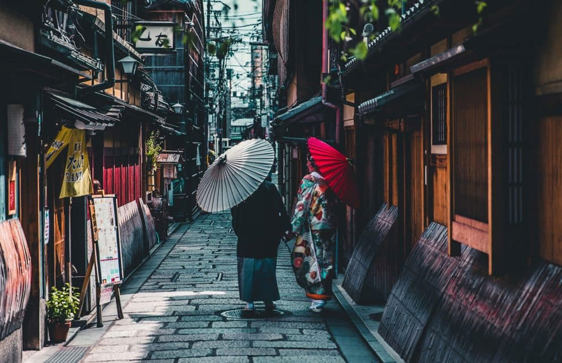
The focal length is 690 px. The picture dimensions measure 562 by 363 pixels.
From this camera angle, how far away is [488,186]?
6.83m

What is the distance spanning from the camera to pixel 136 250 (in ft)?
66.8

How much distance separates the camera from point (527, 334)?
622 cm

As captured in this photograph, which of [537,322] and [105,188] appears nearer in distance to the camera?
[537,322]

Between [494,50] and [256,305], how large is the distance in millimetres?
8403

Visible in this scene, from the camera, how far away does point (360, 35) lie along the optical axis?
17094 millimetres

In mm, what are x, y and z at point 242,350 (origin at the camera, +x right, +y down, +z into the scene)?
(-573, 2516, 10281)

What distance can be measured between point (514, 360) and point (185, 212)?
96.7ft

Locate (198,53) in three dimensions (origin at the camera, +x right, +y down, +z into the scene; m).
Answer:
(-5.63, -8.75, 47.16)

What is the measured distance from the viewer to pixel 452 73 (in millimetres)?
8172

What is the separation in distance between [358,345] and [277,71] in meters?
35.0

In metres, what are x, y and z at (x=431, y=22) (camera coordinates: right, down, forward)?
(1.88, -1.98, 8.61)

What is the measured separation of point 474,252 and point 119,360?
17.1 feet

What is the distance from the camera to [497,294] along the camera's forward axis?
7.20 meters

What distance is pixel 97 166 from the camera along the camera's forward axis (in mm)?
16547

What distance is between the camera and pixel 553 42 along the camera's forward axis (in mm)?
6301

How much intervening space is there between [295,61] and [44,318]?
685 inches

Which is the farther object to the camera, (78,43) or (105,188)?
(105,188)

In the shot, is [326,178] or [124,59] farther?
[124,59]

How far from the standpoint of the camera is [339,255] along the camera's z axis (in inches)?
729

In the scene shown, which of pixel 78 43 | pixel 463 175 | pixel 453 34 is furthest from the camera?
pixel 78 43

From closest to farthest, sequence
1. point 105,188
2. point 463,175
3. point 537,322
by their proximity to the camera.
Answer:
point 537,322 → point 463,175 → point 105,188

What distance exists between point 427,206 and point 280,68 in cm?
2837
